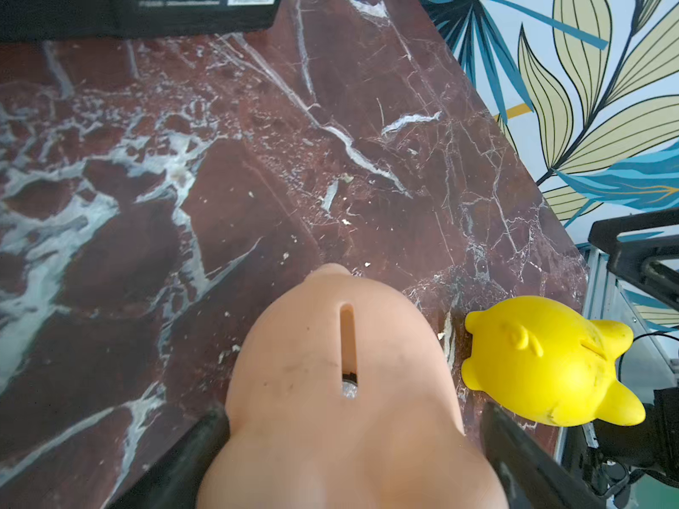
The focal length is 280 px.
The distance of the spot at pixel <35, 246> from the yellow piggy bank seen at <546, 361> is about 33.3 centimetres.
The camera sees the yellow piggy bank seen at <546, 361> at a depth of 21.1 centimetres.
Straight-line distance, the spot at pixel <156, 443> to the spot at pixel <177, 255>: 9.9 centimetres.
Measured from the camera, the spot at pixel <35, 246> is 15.8 centimetres away.
